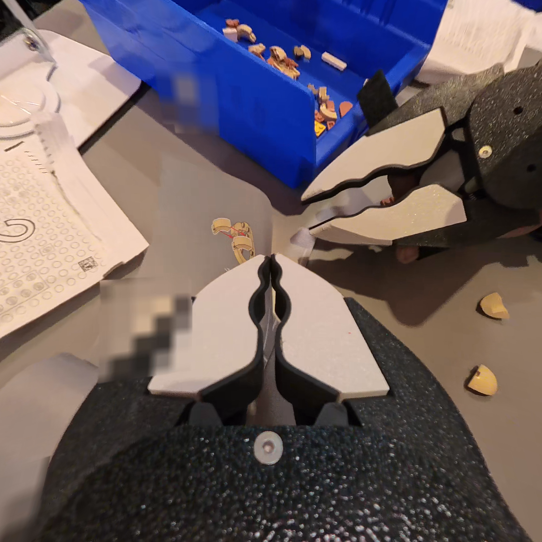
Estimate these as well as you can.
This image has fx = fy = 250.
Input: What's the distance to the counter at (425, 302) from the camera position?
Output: The depth is 0.216 metres.
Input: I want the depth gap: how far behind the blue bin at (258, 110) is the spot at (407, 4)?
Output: The spot at (407, 4) is 0.054 metres farther back.
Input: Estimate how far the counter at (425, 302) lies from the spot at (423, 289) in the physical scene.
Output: Around 0.012 metres.
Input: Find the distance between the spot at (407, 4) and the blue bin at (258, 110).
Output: About 0.200 metres.
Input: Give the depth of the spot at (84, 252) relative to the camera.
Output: It's roughly 0.209 metres from the lens.
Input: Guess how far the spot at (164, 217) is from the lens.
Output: Looks like 0.232 metres.
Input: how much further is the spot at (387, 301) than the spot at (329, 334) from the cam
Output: Around 0.136 metres, I think.
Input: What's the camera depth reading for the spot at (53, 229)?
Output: The spot at (53, 229) sits about 0.215 metres away.
